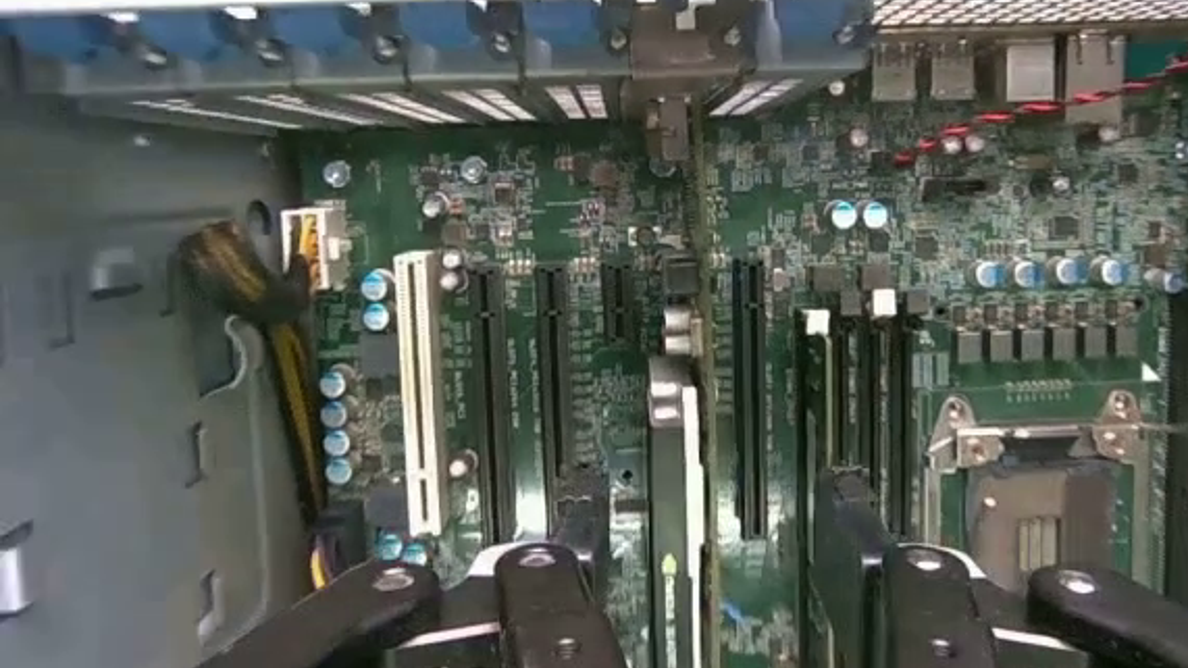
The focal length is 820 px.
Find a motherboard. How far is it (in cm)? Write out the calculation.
Location: (895, 292)
Edges: (324, 426), (1171, 348)
Span in pixels = √((1171 - 324)² + (426 - 348)²) = 851 px
True span ≈ 27.3 cm
Distance from the camera = focal length · true span / span in pixels = 820 · 27.3 / 851 = 26.3 cm
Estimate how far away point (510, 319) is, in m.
0.257
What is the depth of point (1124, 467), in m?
0.270
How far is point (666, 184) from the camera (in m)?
0.257
